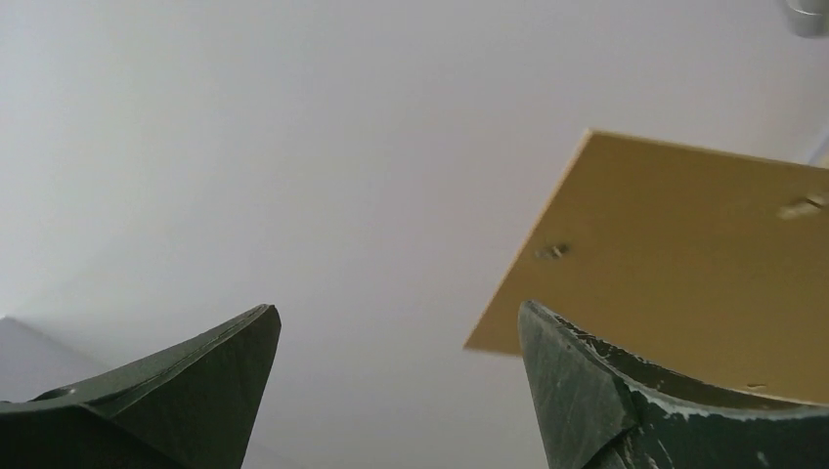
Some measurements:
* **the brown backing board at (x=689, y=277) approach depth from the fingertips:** 77 mm
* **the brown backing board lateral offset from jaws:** Right 177 mm
